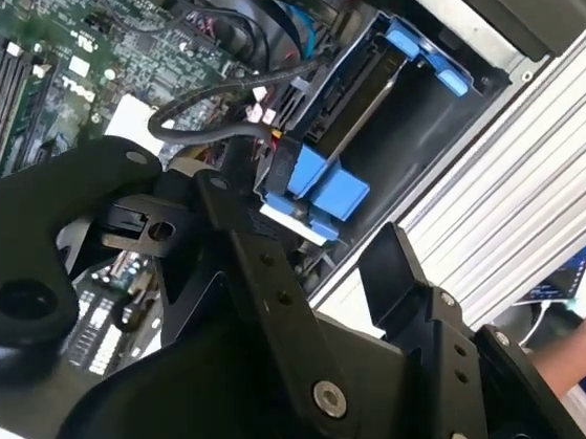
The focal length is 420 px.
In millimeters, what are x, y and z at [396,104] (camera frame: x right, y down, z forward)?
(76, -84, 299)

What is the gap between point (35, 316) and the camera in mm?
63

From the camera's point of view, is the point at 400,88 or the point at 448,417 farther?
the point at 400,88

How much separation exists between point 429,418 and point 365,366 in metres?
0.016

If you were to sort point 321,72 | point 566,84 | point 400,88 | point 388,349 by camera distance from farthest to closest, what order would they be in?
point 566,84, point 400,88, point 321,72, point 388,349

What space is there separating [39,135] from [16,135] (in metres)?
0.020

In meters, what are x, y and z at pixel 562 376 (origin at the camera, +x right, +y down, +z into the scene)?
(0.401, 0.234, 0.606)

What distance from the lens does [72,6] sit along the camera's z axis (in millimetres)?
304

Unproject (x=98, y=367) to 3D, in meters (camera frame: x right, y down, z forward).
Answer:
(-0.182, 0.138, 0.390)

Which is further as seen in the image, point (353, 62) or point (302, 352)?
point (353, 62)

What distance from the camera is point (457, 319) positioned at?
115mm

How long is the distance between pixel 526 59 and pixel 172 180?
0.540 ft

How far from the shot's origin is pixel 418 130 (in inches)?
9.92

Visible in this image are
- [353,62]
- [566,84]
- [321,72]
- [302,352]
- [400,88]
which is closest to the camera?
[302,352]

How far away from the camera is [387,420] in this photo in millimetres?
77

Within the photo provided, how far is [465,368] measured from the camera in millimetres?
91

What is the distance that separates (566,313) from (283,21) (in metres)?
0.660

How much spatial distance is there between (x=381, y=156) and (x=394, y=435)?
22.1 centimetres

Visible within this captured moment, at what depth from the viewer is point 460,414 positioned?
3.04 inches

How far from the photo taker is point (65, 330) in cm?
6.3

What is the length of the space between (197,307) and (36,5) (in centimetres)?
32.1

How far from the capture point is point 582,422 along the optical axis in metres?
0.584

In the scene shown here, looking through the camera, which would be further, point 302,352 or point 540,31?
point 540,31
